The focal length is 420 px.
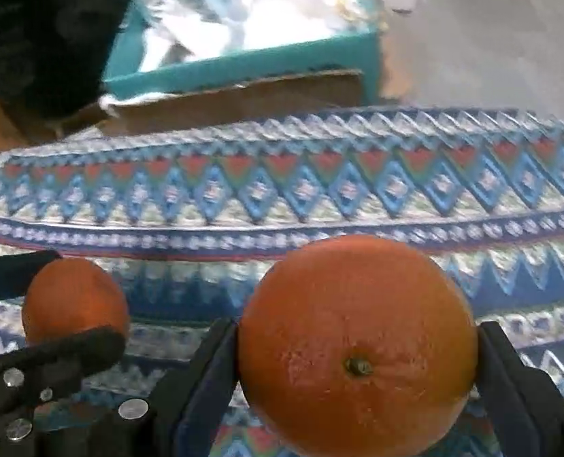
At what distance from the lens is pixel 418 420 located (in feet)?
0.282

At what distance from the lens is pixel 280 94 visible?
51.2 cm

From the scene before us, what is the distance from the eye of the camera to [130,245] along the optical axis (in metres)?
0.335

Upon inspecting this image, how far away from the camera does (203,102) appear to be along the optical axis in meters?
0.514

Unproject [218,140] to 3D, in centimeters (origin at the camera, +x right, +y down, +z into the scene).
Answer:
(-5.4, -7.2, 34.2)

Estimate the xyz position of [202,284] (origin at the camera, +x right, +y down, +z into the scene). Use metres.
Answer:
(-0.061, 0.042, 0.312)

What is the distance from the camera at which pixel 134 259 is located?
1.081ft

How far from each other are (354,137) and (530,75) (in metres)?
0.820

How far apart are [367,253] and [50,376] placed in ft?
0.342

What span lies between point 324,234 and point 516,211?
149 millimetres

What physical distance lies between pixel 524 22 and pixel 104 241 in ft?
4.014

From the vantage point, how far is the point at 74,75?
787mm

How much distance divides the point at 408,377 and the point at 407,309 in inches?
0.62

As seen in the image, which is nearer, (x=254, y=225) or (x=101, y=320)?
(x=101, y=320)

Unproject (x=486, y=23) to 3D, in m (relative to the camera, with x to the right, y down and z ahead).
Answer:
(0.555, -0.589, 0.983)

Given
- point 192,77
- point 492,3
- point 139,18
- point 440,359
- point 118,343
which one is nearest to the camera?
point 440,359

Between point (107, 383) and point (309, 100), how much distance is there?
1.330 ft

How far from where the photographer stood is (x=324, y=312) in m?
0.094

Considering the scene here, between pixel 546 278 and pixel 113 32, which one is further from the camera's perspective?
pixel 113 32

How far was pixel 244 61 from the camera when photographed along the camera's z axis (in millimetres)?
464

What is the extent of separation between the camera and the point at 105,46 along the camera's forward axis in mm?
654

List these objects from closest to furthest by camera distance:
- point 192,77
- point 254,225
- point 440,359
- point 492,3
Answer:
point 440,359 < point 254,225 < point 192,77 < point 492,3

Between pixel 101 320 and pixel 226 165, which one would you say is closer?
pixel 101 320
